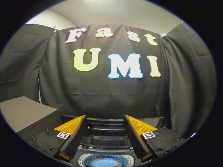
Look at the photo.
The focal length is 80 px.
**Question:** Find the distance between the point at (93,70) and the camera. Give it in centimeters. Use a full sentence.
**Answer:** The point at (93,70) sits 79.0cm from the camera.

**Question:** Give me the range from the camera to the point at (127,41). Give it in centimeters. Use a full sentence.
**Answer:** From where the picture was taken, the point at (127,41) is about 79.9cm away.

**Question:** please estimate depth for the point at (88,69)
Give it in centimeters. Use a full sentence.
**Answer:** The depth of the point at (88,69) is 79.0cm.

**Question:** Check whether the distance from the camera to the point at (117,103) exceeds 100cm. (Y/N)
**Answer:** N

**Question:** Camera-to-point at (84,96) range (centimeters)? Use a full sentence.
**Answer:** From where the picture was taken, the point at (84,96) is about 77.0cm away.

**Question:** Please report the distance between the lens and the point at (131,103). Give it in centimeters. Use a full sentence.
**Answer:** Looking through the camera, the point at (131,103) is about 75.7cm away.

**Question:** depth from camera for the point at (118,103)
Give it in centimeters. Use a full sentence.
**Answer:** In camera coordinates, the point at (118,103) has a depth of 75.5cm.

